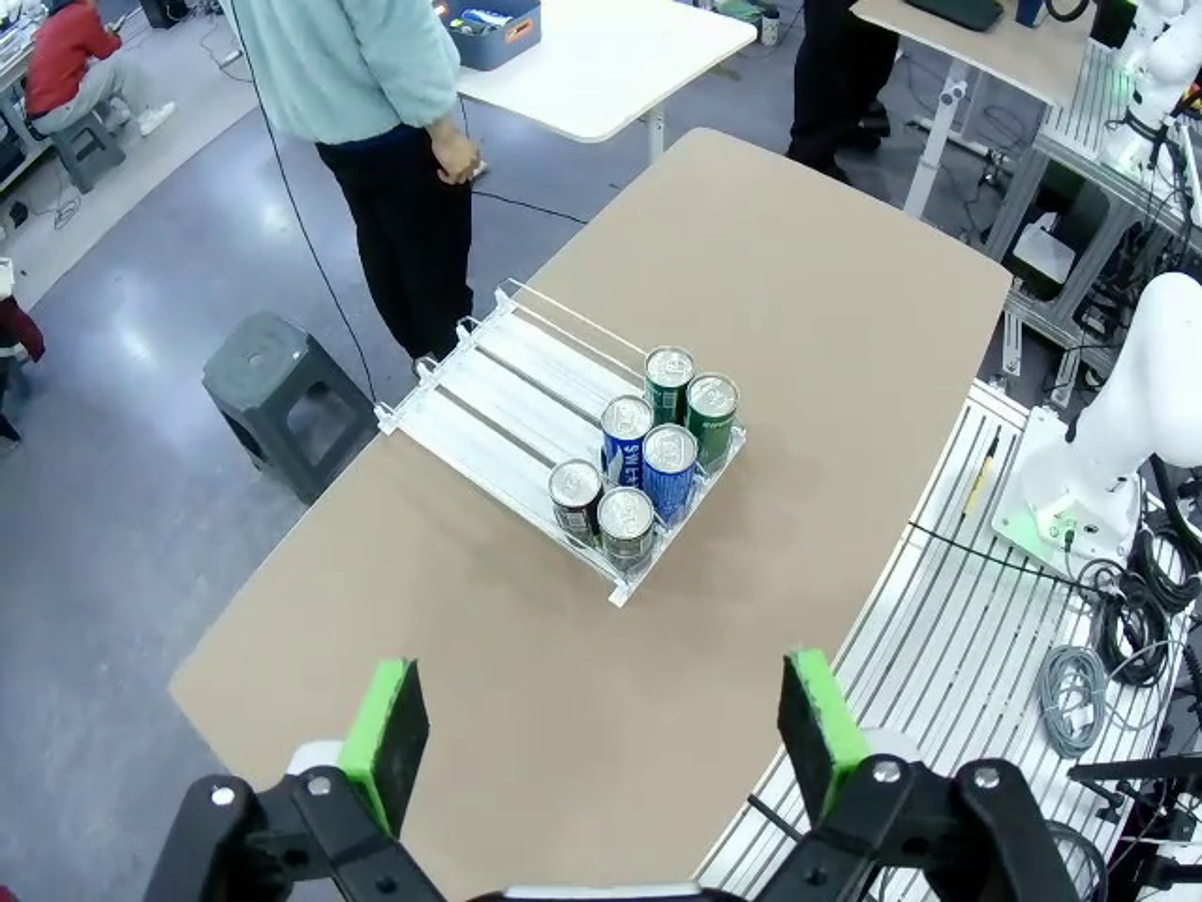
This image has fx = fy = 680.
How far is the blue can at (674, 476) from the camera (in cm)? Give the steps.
Physical span ≈ 4.8 cm
Endpoints: (643, 473), (693, 478)
Span in pixels = sqrt((693 - 643)^2 + (478 - 473)^2) = 50 px
Distance from the camera = focal length * physical span / span in pixels = 680 * 4.8 / 50 = 65.3 cm
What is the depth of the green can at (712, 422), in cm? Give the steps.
Physical span ≈ 4.5 cm
Endpoints: (686, 421), (731, 423)
Span in pixels = sqrt((731 - 686)^2 + (423 - 421)^2) = 45 px
Distance from the camera = focal length * physical span / span in pixels = 680 * 4.5 / 45 = 68.0 cm
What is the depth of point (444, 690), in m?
0.67
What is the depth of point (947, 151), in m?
2.38
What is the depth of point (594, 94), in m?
1.15
